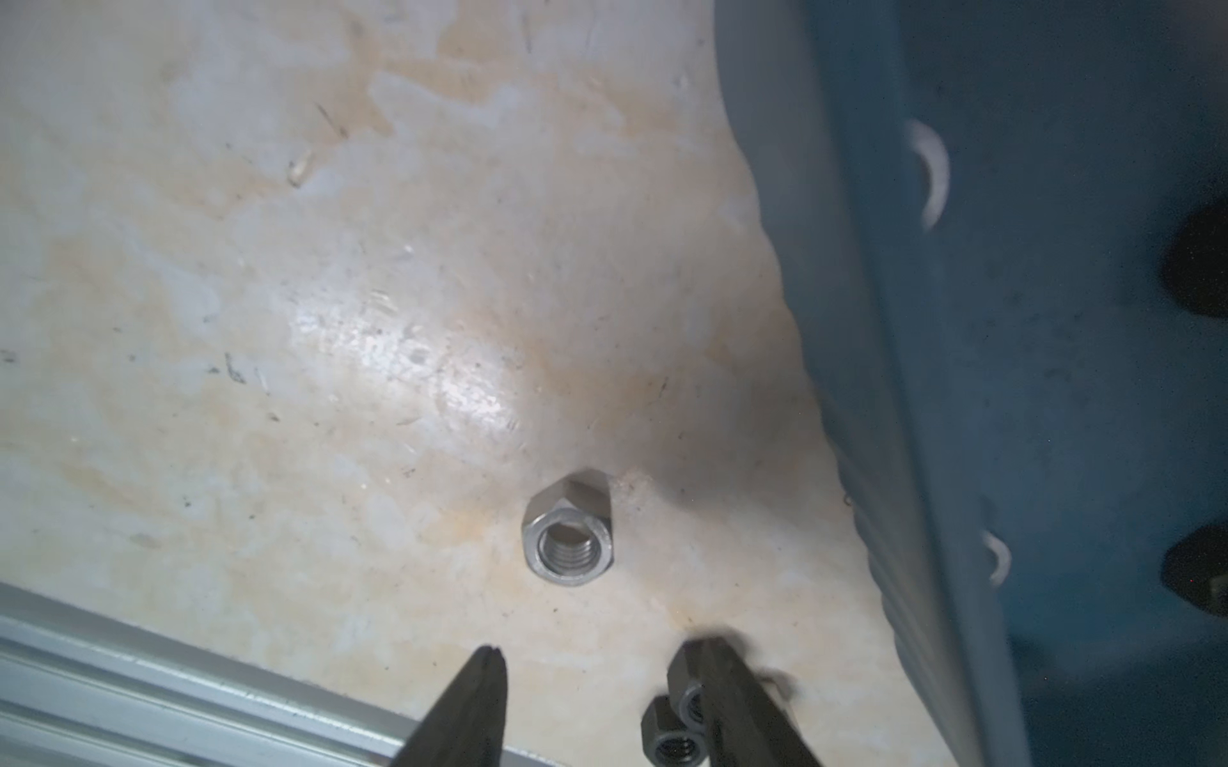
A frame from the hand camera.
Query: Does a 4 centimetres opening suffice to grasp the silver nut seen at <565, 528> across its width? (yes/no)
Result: yes
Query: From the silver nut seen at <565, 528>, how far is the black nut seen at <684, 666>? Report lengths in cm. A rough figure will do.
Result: about 6 centimetres
